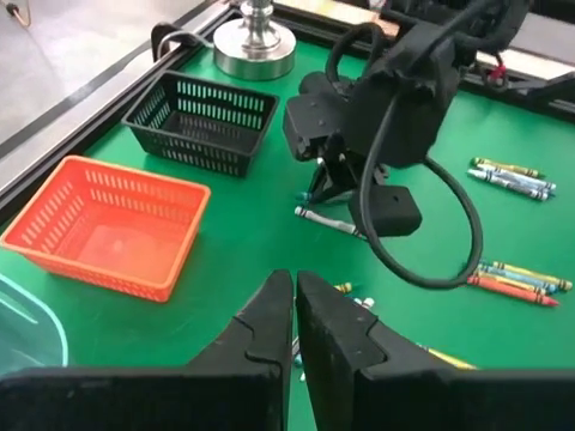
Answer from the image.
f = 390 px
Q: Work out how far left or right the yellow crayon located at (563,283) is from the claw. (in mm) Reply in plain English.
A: Lining my fingers up with the yellow crayon located at (563,283) takes a sideways move of 298 mm to the right.
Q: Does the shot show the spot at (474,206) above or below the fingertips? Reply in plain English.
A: In the shot, the spot at (474,206) is above the fingertips.
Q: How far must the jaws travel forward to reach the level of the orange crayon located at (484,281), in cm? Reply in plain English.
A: To be level with the orange crayon located at (484,281), the gripper must still advance 24.7 cm.
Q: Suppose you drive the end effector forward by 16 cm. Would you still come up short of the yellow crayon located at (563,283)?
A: Yep
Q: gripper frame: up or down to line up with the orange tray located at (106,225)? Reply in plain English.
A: In the gripper's frame, pointing straight at the orange tray located at (106,225) requires the gripper to move down.
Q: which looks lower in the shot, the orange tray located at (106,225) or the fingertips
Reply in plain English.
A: In the shot, the fingertips appear lower than the orange tray located at (106,225).
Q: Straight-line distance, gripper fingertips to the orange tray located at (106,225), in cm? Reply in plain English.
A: Straight-line range from the fingertips to the orange tray located at (106,225): 34.3 cm.
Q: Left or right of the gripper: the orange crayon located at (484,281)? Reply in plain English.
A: In this image, the orange crayon located at (484,281) sits on the gripper's right.
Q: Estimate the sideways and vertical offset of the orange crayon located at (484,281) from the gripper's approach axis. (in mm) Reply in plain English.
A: To center the orange crayon located at (484,281) on the tool axis, the gripper moves 215 mm to the right and 136 mm down.
